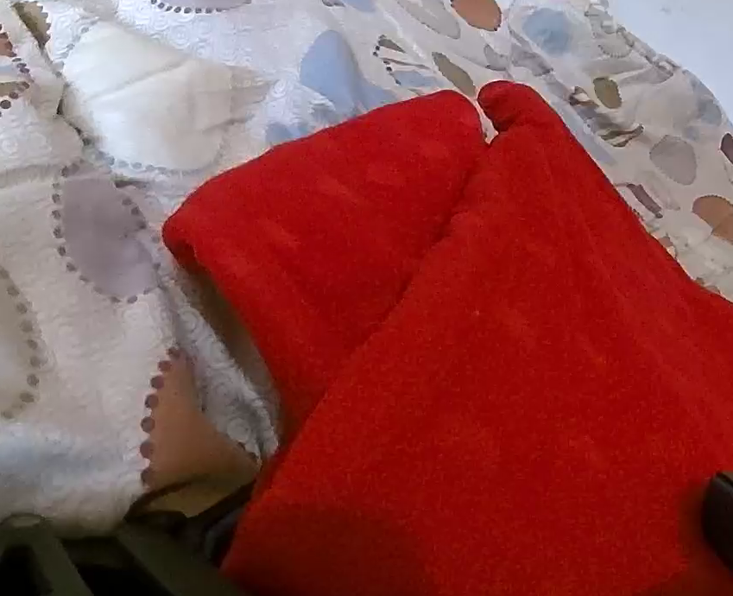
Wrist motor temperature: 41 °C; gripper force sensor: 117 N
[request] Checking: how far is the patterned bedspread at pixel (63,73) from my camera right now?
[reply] approx. 17.6 centimeters
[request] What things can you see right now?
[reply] I can see a red cloth, a patterned fabric cover and parts of my dark gripper.
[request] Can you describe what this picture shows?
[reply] A folded red cloth lies on a pale fabric printed with blue, brown, grey and white rounded shapes, with dark gripper parts at the lower edges.
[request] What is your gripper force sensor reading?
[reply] My gripper force sensor reads 117 N.
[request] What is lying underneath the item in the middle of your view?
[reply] The patterned fabric cover is under the red cloth.
